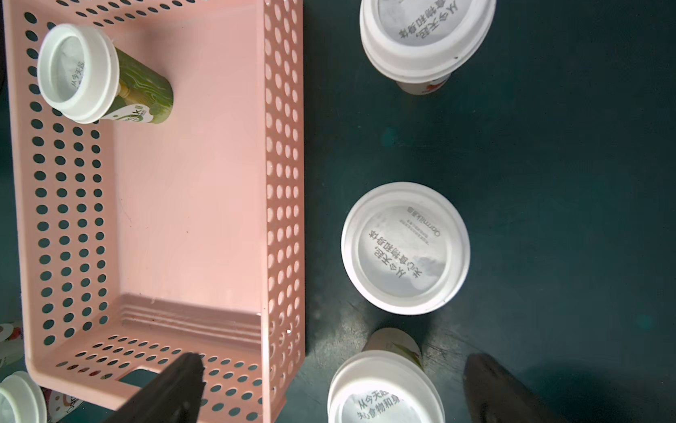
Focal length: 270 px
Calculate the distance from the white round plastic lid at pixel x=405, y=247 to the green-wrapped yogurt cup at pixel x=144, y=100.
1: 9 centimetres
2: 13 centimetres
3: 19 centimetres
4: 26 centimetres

4

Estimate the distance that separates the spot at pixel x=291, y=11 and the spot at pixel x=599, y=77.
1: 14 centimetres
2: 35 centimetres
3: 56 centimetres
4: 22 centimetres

4

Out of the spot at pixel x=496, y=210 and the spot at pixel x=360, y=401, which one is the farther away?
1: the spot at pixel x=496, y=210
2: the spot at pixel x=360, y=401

1

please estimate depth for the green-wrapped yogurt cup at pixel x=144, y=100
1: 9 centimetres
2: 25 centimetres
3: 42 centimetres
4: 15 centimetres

2

